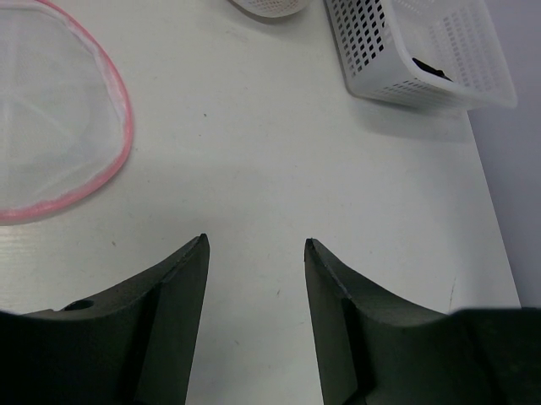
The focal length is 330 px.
### Give me the depth of the surface at (183, 321). Answer in inches. A rough figure will do. Number only.
4

### Let me check the distance from the surface at (183, 321) to the surface at (261, 222). Answer in inches. A rough figure will do. Number only.
8

### Estimate depth: the surface at (314, 123). Answer in inches. A rough figure will do. Number only.
15

### What is the distance between the camera and the surface at (260, 82) (inches)? A rough figure will do. Number only.
14

### Which object lies further away from the lens, the surface at (170, 364) or the surface at (261, 222)?
surface at (261, 222)

